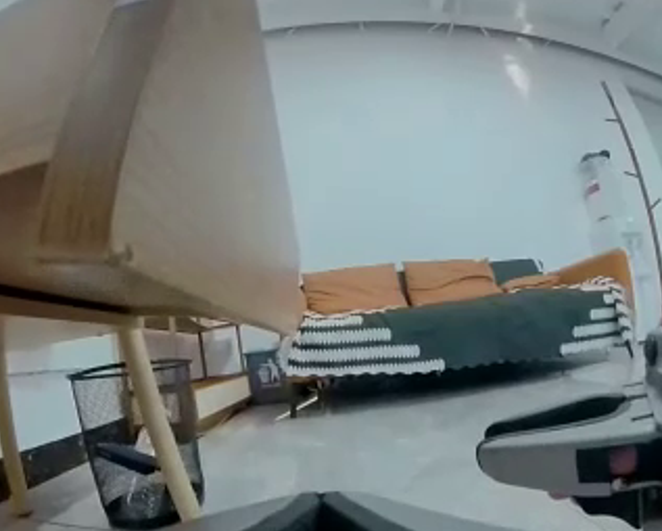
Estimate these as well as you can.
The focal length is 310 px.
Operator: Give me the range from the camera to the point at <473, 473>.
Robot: It's 47.1 cm away.
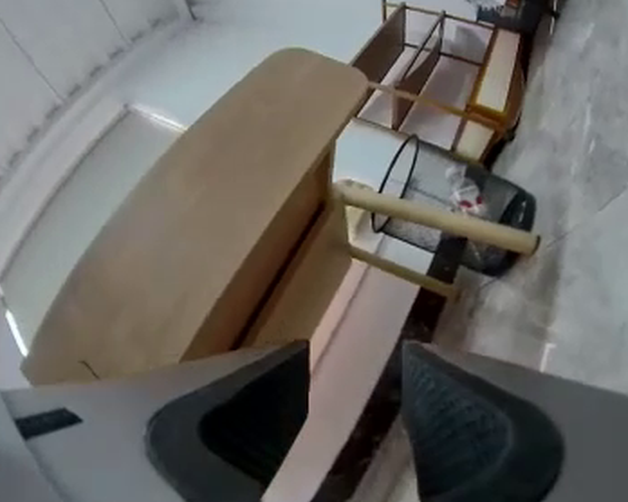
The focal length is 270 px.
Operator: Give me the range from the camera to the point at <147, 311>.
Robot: It's 18.3 cm away.
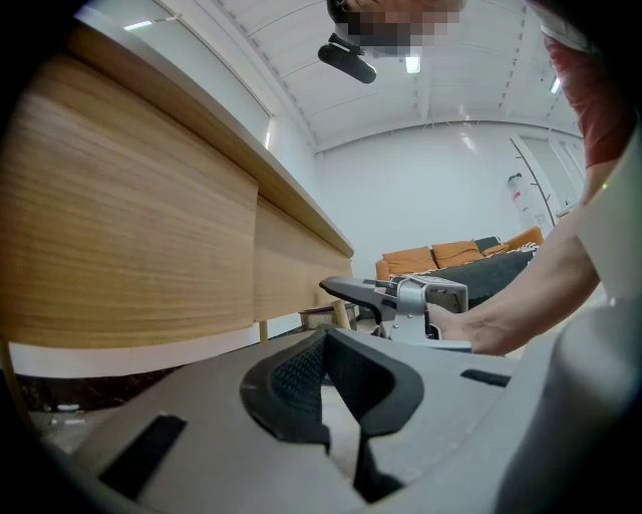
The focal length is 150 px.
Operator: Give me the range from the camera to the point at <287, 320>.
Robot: It's 101.3 cm away.
